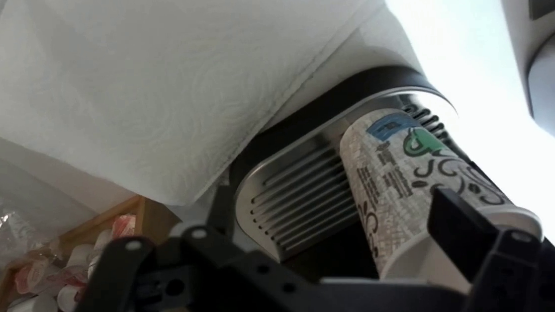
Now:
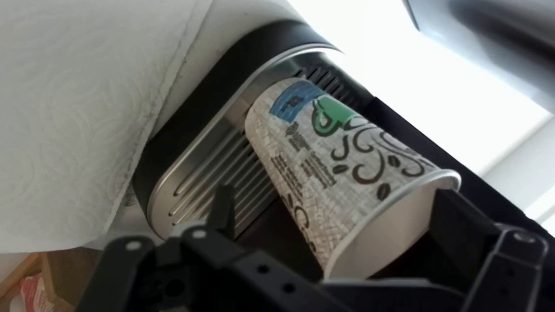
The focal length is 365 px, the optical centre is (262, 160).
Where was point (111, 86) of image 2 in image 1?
[250, 77]
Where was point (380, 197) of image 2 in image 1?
hidden
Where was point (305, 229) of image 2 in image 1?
[372, 234]
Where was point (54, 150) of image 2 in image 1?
[189, 114]
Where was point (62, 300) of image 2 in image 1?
hidden
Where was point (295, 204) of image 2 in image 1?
[368, 210]
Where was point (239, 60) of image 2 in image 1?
[357, 86]
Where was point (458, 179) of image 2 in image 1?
[540, 226]
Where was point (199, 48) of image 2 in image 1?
[326, 69]
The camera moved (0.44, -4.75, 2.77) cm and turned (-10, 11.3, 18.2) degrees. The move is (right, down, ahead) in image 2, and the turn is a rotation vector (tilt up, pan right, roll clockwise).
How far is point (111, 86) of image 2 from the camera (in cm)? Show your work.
Same point in image 1: (250, 77)
Lens distortion: small
Corrected for the turn = (250, 77) rotated by (10, -11.3, -18.2) degrees = (136, 24)
Parallax in y = 24 - 86 = -62 px
Pixels from centre = 24 - 160 = -136 px
Depth = (focal length * move down - pixels from centre * move ahead) / parallax = (365 * (-4.75) - (-136) * 2.77) / (-62) = (-1733.75 - (-376.72)) / (-62) = -1357.03 / (-62) = 21.9 cm
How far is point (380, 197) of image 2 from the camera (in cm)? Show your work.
Same point in image 1: hidden, so can't triangulate
Depth: about 16.4 cm
